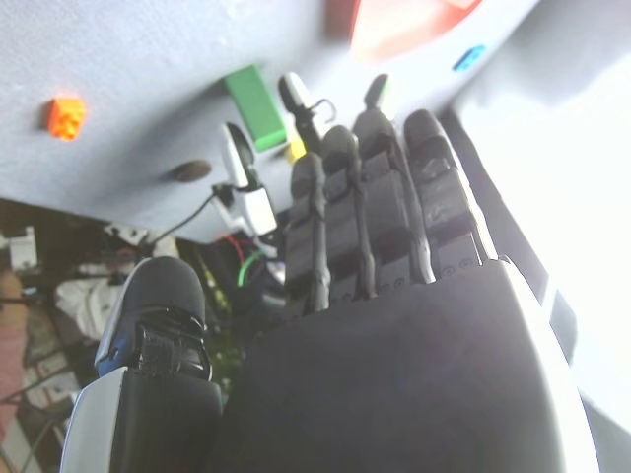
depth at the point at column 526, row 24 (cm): 41.6
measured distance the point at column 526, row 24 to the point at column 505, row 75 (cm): 7.5
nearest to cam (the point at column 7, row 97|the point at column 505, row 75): point at column 7, row 97
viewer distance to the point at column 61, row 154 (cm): 26.5
